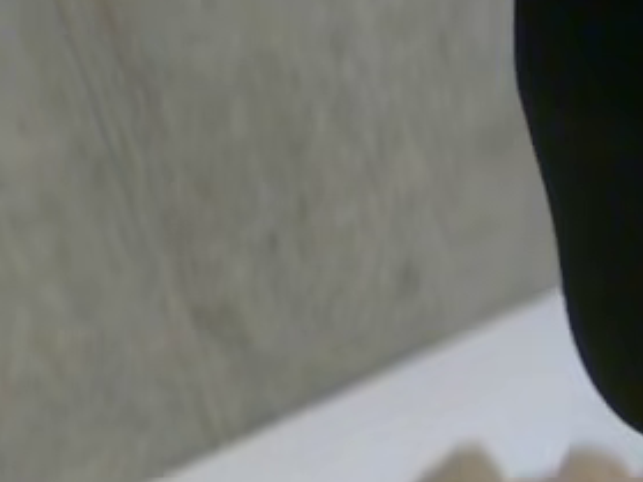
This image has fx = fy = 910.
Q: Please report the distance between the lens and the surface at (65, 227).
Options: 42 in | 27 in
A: 27 in
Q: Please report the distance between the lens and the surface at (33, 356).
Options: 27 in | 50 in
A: 27 in
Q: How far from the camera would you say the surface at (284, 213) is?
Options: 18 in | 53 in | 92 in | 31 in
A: 31 in
